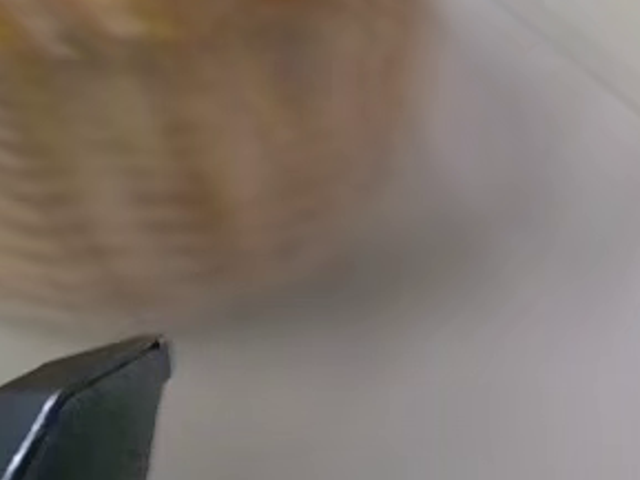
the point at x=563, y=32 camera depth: 34.9 cm.
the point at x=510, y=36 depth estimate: 34.0 cm.
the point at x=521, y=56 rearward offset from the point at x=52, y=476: 26.4 cm.
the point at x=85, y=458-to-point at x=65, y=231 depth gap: 13.1 cm.
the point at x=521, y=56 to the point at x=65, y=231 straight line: 19.7 cm.
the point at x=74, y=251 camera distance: 21.3 cm.
